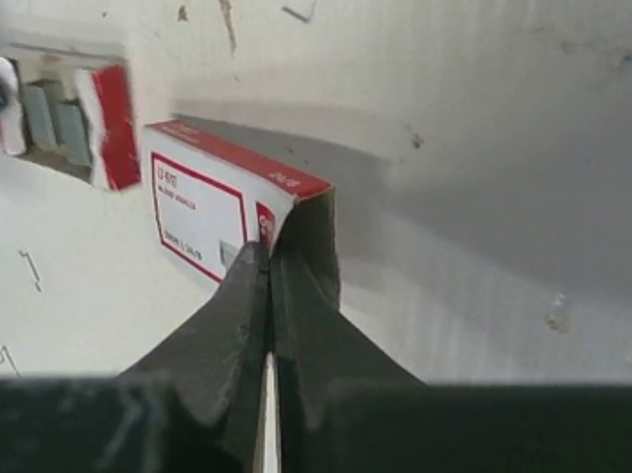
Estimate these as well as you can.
Comparing point (149, 124) with point (586, 212), the nearer to the camera is point (586, 212).
Point (409, 273) is at a depth of 15.3 cm.
The camera is separated from point (577, 425) by 3.5 cm.
